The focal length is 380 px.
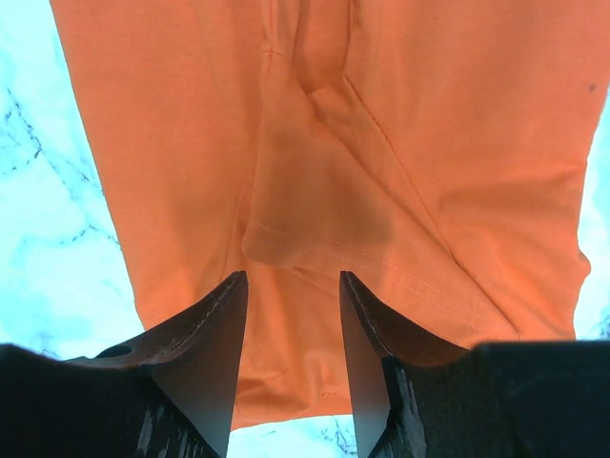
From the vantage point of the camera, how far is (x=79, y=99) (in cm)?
15.7

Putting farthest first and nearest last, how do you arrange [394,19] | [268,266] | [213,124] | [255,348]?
[255,348], [268,266], [213,124], [394,19]

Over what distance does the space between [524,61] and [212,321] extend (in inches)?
5.88

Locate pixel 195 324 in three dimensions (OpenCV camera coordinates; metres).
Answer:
(-0.028, 0.023, 0.093)

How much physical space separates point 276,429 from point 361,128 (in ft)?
0.696

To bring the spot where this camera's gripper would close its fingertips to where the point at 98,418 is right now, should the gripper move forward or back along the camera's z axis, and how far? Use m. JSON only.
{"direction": "back", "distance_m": 0.098}

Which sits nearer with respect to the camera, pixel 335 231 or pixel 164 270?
pixel 335 231

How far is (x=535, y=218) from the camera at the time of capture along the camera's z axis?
0.168 meters

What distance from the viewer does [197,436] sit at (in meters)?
0.084

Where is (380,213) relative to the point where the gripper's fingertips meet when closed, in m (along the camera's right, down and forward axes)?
(0.038, -0.027, 0.016)

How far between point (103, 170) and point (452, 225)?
0.530ft

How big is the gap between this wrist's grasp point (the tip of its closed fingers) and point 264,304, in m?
0.053

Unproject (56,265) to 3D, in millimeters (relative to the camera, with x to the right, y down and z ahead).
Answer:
(-135, 19, 199)

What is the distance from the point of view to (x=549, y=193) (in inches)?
6.49

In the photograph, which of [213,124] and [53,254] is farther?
[53,254]

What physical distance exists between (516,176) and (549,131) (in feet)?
0.075

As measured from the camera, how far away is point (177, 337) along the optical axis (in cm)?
8.5

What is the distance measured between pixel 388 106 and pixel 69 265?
0.181m

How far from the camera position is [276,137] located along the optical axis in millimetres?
153

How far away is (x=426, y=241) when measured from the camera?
0.172 meters

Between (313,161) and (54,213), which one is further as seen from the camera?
(54,213)

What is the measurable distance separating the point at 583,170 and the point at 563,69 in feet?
0.153

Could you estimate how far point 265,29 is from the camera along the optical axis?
0.463 feet

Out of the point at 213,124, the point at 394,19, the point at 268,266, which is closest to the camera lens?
the point at 394,19

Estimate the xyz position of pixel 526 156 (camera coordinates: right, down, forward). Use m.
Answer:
(0.095, -0.032, 0.161)

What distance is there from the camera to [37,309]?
8.39 inches

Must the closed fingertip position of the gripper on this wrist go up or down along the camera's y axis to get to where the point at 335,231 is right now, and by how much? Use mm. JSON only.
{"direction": "up", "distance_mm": 19}
